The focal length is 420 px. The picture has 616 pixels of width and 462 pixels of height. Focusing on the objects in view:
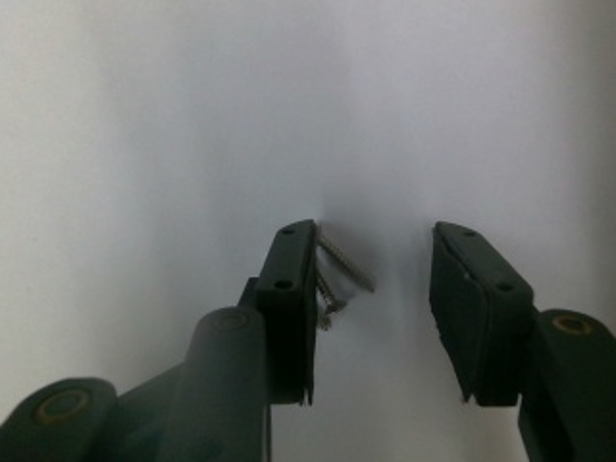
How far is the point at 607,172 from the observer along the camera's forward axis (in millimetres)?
101

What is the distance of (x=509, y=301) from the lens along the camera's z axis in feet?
0.208

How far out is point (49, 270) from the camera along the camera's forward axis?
0.408ft

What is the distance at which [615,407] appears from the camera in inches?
1.84

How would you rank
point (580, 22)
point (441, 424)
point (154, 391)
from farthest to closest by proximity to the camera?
point (441, 424), point (580, 22), point (154, 391)

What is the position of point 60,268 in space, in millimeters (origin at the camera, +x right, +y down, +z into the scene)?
(-70, 11, 124)

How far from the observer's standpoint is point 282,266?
0.076 meters

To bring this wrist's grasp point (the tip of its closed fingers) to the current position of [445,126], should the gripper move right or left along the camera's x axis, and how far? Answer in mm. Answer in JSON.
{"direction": "right", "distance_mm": 18}

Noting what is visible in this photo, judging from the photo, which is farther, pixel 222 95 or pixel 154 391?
pixel 222 95

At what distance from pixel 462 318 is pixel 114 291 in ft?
0.316

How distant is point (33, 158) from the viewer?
120 millimetres

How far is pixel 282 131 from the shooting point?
0.110 metres

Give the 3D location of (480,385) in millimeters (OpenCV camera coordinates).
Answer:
(29, 26, 68)

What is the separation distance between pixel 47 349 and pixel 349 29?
125 millimetres

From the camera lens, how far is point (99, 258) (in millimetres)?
122

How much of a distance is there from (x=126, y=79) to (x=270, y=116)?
1.55 inches

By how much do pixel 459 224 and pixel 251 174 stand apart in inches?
2.23

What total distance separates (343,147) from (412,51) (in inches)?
1.16

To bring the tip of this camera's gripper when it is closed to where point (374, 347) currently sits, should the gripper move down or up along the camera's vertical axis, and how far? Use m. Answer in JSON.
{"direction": "down", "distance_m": 0.026}

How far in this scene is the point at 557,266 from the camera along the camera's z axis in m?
0.106

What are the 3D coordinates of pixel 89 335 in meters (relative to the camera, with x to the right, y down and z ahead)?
(-0.063, 0.031, 0.126)

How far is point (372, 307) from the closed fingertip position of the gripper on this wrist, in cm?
1.5

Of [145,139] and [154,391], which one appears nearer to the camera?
[154,391]

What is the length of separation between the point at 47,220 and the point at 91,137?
0.027 meters

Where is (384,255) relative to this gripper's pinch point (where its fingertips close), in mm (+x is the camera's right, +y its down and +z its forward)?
(4, 0, 0)

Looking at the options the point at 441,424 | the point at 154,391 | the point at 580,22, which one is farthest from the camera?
the point at 441,424
